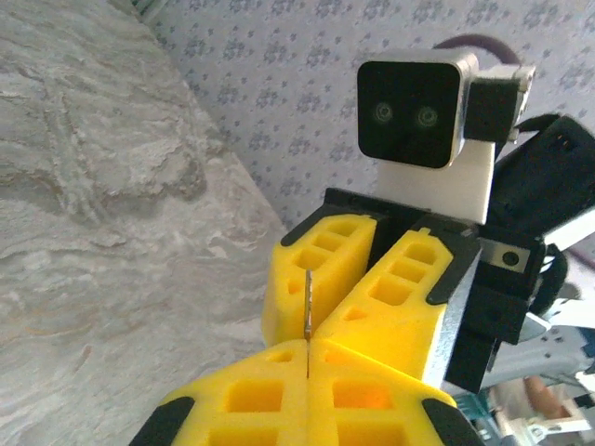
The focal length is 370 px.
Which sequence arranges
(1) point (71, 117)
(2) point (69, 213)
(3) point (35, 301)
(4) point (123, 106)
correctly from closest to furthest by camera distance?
(3) point (35, 301) < (2) point (69, 213) < (1) point (71, 117) < (4) point (123, 106)

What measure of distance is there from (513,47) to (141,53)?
62.6cm

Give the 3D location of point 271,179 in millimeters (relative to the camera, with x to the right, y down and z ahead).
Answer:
(-66, -93, 779)

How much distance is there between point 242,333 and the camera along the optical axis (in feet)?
1.541

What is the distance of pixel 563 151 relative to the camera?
18.9cm

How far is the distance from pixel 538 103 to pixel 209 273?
1.967 feet

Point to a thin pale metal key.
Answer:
[307,299]

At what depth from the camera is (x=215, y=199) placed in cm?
57.7

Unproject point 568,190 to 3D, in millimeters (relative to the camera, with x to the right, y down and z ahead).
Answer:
(140, -18, 189)

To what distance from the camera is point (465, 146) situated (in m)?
0.149

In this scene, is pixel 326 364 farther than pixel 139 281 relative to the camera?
No

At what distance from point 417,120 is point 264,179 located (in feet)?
2.156

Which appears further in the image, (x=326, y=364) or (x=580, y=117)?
(x=580, y=117)

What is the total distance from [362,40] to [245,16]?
233 millimetres

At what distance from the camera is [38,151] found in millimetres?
361

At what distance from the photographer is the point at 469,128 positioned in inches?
5.54

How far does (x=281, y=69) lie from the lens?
712 millimetres

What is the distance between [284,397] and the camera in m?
0.064
